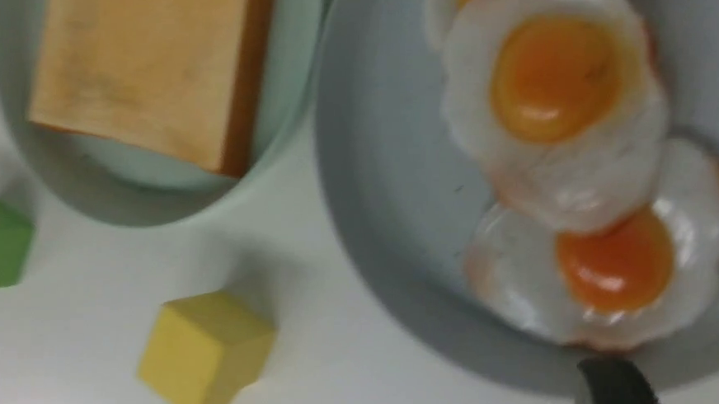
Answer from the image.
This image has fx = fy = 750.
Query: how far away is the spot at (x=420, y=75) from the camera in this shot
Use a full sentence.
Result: The camera is separated from the spot at (x=420, y=75) by 28.2 cm.
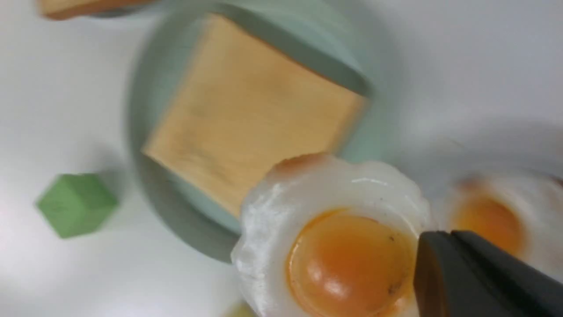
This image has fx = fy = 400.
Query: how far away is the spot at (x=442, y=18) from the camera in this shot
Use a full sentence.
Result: The camera is separated from the spot at (x=442, y=18) by 25.1 cm.
